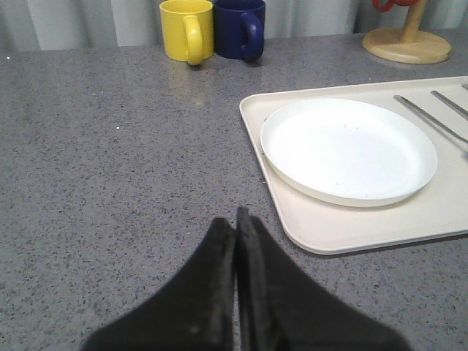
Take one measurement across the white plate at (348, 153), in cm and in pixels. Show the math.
Real size ≈ 18.3 cm
Opposite edges: (260, 135), (435, 170)
Size in the image = √((435 − 260)² + (170 − 135)²) = 178 px
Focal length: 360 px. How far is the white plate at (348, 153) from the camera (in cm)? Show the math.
Distance from the camera = focal length × real size ÷ size in the image = 360 × 18.3 ÷ 178 = 37.0 cm
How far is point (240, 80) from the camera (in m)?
0.56
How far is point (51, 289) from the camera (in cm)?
27.5
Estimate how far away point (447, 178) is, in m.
0.37
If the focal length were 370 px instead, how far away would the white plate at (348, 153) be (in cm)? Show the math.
Distance from the camera = focal length × real size ÷ size in the image = 370 × 18.3 ÷ 178 = 38.0 cm
